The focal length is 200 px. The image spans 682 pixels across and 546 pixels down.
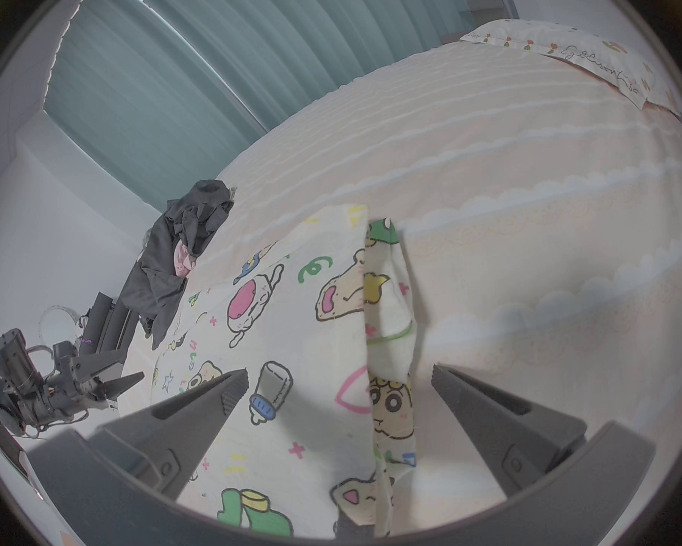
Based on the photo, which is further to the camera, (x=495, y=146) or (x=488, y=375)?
(x=495, y=146)

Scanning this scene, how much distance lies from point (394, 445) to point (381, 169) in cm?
22.5

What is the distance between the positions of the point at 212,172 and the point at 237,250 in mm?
1691

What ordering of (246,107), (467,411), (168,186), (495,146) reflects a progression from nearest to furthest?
(467,411) < (495,146) < (246,107) < (168,186)

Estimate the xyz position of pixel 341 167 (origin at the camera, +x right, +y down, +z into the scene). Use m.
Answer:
(0.002, -0.138, 0.238)

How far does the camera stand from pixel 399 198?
0.16 metres

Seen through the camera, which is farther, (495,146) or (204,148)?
(204,148)

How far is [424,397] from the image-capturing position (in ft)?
0.28

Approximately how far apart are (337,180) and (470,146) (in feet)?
0.49

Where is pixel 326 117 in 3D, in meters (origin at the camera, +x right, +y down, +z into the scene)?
(-0.036, -0.416, 0.443)

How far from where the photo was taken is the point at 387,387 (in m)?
0.09

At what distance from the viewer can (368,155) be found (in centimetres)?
22.2

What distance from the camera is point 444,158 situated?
15.5 cm

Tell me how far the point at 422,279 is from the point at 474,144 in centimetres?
15.1

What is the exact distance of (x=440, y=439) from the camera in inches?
2.76

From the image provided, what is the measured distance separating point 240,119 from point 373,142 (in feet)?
4.68

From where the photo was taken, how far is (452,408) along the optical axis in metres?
0.07

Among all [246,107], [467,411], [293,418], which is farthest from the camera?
[246,107]

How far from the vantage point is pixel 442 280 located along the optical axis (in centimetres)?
10.9

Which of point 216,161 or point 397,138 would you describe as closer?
point 397,138

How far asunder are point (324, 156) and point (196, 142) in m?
1.62

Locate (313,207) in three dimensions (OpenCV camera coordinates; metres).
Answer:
(-0.031, -0.076, 0.220)

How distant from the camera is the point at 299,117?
69.3cm
